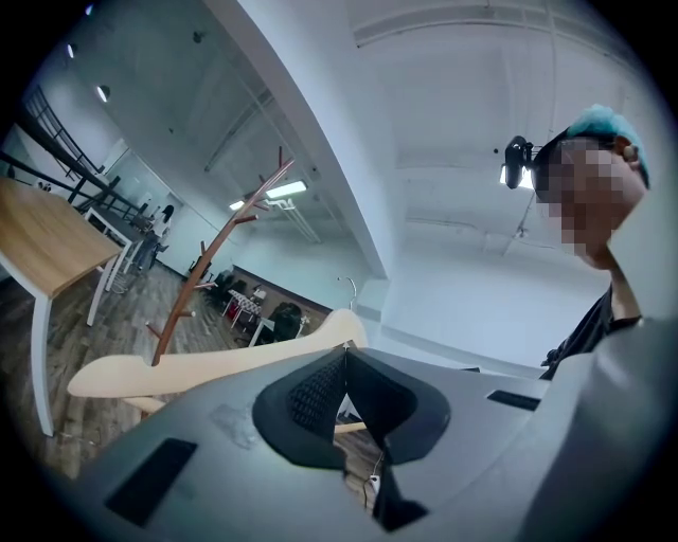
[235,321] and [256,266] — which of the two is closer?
[235,321]

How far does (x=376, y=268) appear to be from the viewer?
2219 mm

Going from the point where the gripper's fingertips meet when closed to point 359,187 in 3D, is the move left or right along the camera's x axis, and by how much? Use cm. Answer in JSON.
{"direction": "right", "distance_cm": 15.2}

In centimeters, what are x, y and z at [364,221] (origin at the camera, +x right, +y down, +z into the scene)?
(22.5, -45.7, 146.7)

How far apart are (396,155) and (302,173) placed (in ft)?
5.764

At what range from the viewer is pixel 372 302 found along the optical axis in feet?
7.403

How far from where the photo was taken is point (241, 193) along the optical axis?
4201 mm

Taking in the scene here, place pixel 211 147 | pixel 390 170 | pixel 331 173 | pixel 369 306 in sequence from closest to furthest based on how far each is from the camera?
1. pixel 331 173
2. pixel 390 170
3. pixel 369 306
4. pixel 211 147

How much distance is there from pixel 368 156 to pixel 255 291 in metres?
3.802

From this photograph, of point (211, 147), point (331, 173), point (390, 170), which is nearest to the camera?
point (331, 173)

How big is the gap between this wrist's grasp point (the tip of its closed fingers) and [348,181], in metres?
1.262

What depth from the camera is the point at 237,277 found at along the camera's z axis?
15.005ft

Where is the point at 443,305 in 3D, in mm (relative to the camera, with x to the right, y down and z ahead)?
(1443, 502, 2011)

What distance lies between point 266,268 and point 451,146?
14.746 feet

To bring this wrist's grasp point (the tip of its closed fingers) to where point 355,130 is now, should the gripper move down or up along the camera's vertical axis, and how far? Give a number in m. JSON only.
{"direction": "up", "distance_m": 1.215}

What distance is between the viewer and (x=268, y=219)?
15.302 ft

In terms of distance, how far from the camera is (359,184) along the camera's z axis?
1.279 metres

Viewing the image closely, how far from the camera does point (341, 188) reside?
4.009 ft

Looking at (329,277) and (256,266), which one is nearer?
(329,277)

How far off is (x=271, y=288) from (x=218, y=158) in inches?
146.89

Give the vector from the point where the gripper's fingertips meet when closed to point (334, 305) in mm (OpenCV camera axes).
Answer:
(-128, 571, 2658)

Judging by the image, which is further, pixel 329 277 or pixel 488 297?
pixel 329 277

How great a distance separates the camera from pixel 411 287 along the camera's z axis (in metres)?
2.316

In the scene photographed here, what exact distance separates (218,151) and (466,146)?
4.946 metres

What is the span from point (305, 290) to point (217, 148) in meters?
4.077

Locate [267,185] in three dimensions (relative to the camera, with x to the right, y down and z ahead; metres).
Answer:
(-0.296, -0.340, 0.569)

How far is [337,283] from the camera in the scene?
297.6 centimetres
